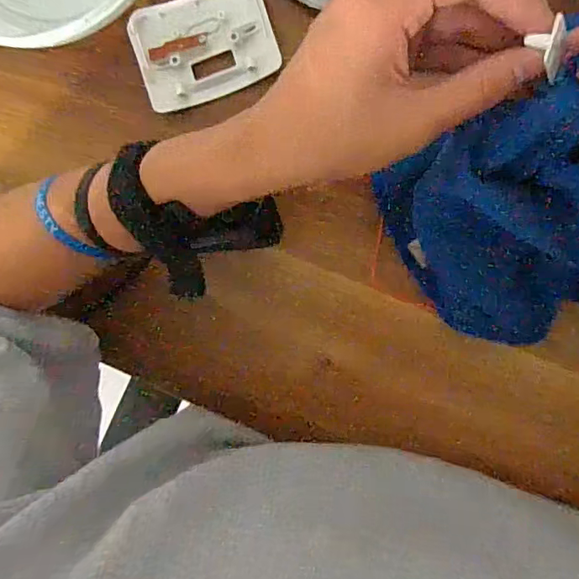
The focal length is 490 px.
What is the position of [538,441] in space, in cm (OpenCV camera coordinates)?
(16.9, 10.1, 32.4)

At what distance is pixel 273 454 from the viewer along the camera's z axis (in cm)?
30.6

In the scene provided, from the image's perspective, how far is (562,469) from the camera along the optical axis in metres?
0.31

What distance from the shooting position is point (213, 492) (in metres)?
0.27

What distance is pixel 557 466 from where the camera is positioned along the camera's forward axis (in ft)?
1.03

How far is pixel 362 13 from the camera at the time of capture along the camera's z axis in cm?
18.4

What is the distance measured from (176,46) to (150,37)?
0.070 ft

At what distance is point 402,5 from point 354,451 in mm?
261

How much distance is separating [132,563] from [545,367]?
0.863 ft

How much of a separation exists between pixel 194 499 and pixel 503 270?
0.22 metres

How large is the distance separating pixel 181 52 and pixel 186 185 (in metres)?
0.14

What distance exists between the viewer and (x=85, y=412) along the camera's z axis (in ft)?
1.21

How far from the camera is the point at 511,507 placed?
1.012 ft

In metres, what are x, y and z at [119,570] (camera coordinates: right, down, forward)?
(-0.066, 0.112, 0.221)

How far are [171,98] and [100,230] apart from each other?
126 millimetres

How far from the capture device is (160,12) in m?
0.35

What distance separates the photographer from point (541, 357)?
0.32 metres

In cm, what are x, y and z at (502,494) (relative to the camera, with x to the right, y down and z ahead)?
(14.0, 13.1, 31.8)
